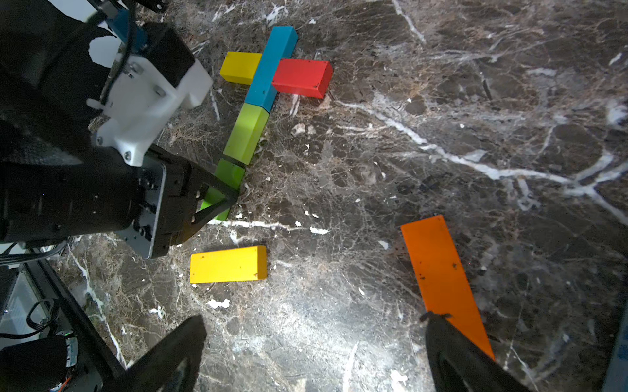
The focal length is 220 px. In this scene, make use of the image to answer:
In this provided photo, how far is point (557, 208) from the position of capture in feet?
0.458

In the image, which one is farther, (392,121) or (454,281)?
(392,121)

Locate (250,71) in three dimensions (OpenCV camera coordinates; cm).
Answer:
(-7.1, -14.2, 25.8)

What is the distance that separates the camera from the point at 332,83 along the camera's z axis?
226 mm

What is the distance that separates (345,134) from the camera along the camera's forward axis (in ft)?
0.687

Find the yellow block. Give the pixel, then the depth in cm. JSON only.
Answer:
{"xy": [228, 265], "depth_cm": 22.0}

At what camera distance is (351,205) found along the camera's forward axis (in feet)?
0.640

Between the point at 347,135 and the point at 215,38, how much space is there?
265 mm

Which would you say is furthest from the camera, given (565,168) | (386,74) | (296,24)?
(296,24)

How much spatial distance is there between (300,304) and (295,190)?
0.327 ft

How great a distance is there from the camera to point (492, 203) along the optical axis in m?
0.154

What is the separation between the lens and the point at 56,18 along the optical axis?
412 millimetres

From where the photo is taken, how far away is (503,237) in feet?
0.486

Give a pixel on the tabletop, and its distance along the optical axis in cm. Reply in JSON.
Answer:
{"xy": [441, 119], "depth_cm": 17.7}

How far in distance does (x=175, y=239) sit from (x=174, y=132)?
8.40 inches

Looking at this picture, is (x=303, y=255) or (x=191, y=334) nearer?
(x=191, y=334)

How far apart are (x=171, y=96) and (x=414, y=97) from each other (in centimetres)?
19.3

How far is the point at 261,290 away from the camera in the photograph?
0.711ft

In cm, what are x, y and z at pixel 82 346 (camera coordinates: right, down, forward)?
(-32.2, 19.0, 30.9)
